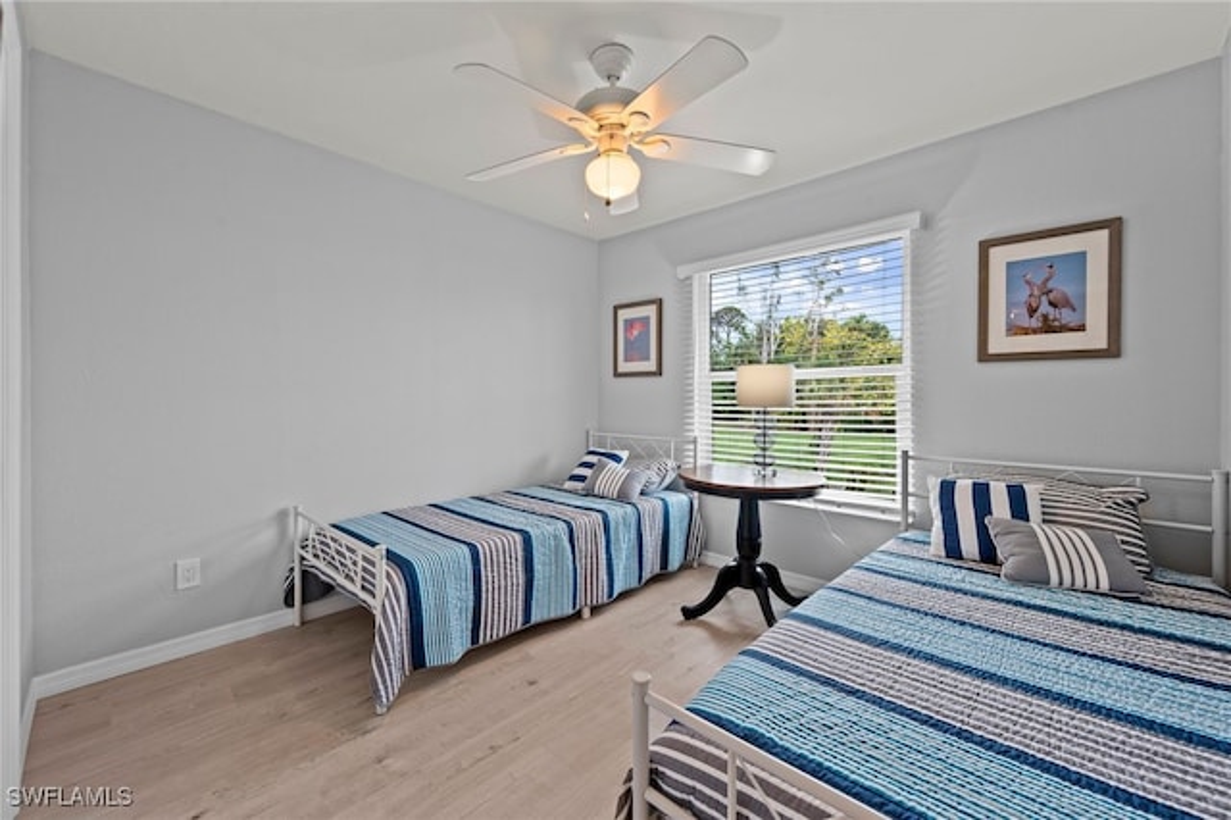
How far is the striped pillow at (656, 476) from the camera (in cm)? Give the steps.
Endpoints: (637, 469), (679, 469)
Real size: about 28.4 cm
Size in pixels = 679 - 637 = 42 px
Focal length: about 540 px
Depth = focal length * real size / size in pixels = 540 * 28.4 / 42 = 365.1 cm
